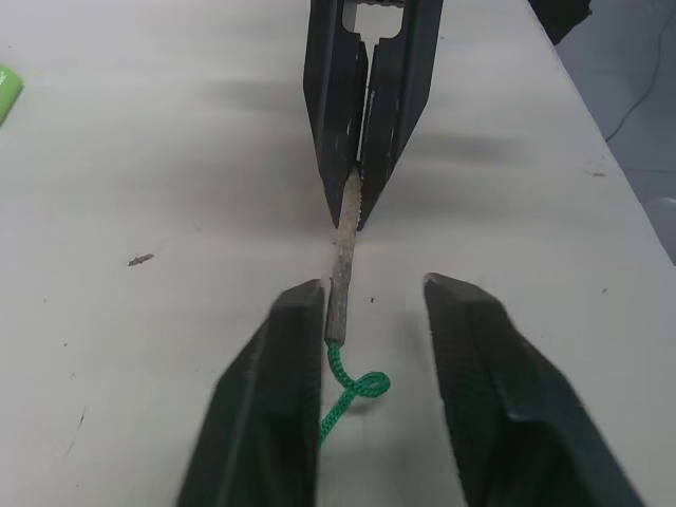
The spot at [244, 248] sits 0.136 meters from the camera.
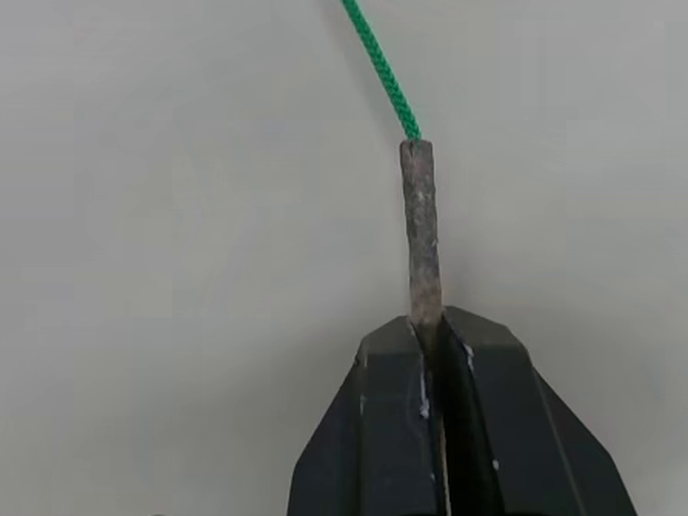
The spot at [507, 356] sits 0.073 meters from the camera.
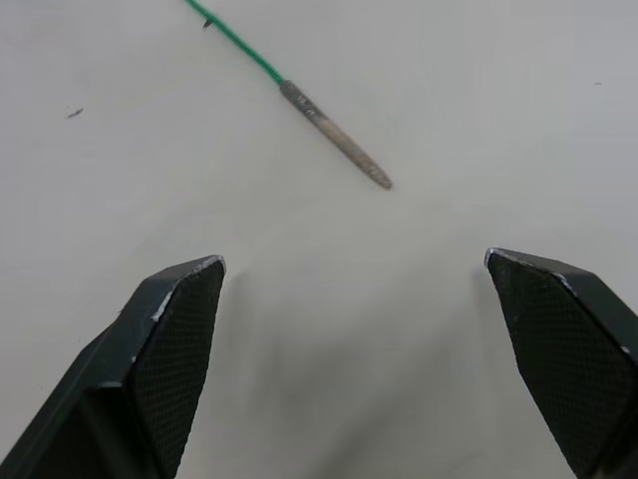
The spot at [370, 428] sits 0.093 meters from the camera.
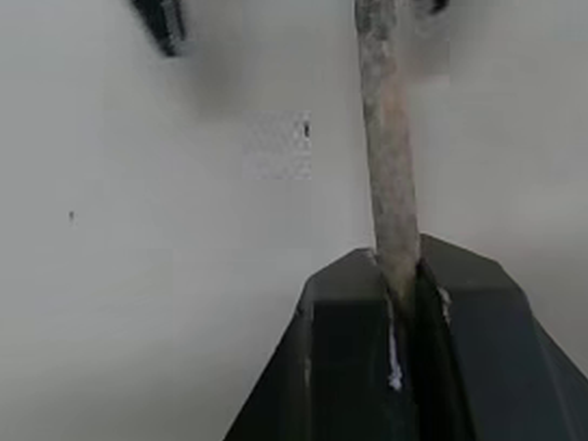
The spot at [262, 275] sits 0.106 meters from the camera.
